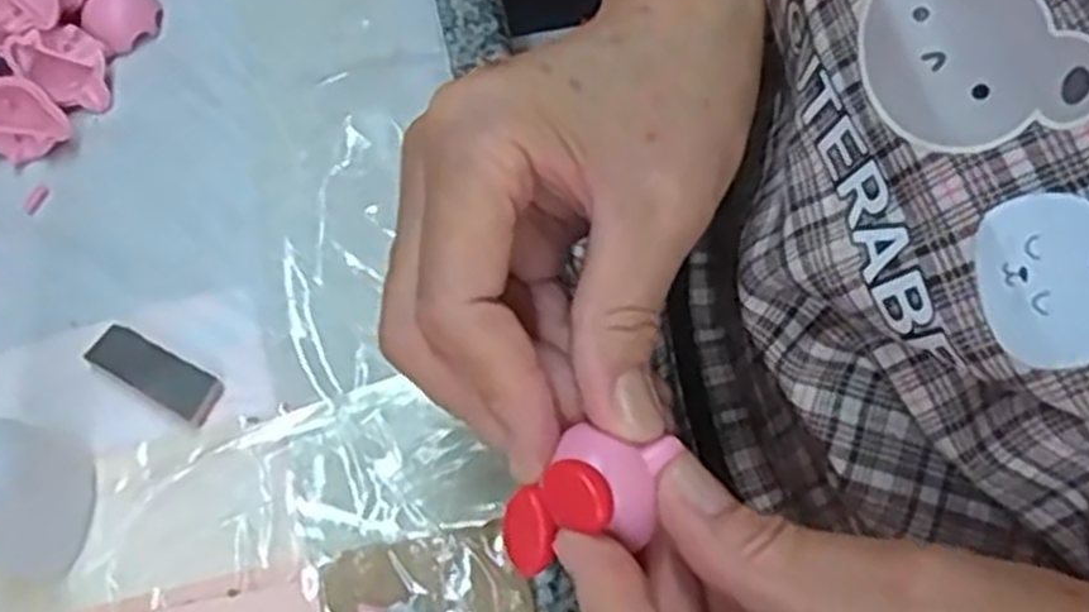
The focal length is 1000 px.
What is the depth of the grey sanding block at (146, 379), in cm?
29.8
